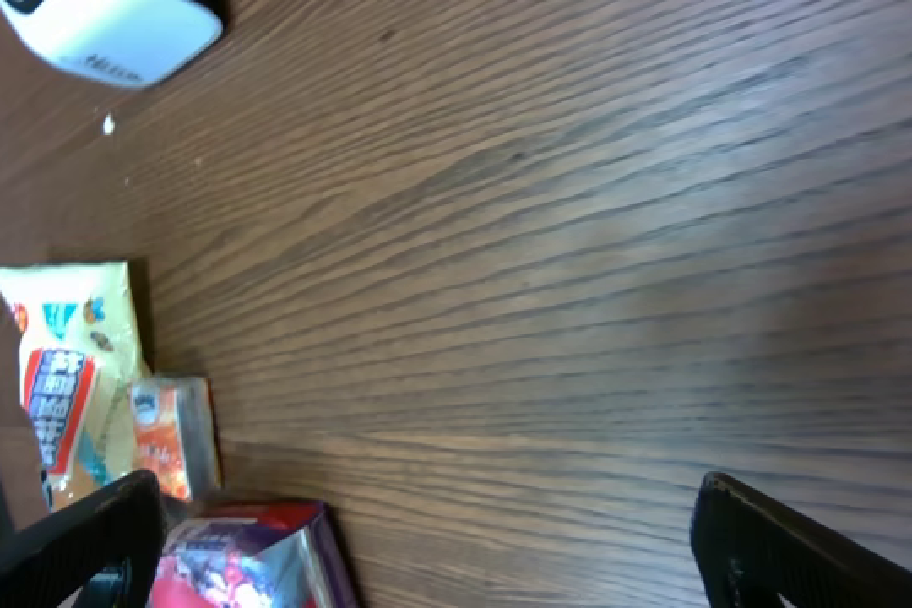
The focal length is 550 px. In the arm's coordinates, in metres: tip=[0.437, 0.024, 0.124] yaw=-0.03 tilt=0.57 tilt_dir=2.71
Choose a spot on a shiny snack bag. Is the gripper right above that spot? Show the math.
Shiny snack bag: at (68, 301)
Where the gripper would land: (604, 330)
Gap right in the image ≈ -0.328 m
Gap up in the image ≈ -0.022 m, after correcting for the viewing angle (in raw pixels, the point is above the landing spot)
Image right, in the arm's axes = (cos(yaw), sin(yaw)) = (cos(-0.03), sin(-0.03)) = (1.000, -0.030)
Image up, in the arm's axes = (-sin(yaw), cos(yaw)) = (0.030, 1.000)
Move = gap right · image right + gap up · image up = -0.328 · (1.000, -0.030) + (-0.022) · (0.030, 1.000) = (-0.329, -0.012) m
Target = tip + move = (0.437, 0.024) + (-0.329, -0.012) = (0.108, 0.012) m
Length of the move = √((-0.329)² + (-0.012)²) = 0.329 m
Lined up (within 0.02 m)? 0.329 ≥ 0.02, so no
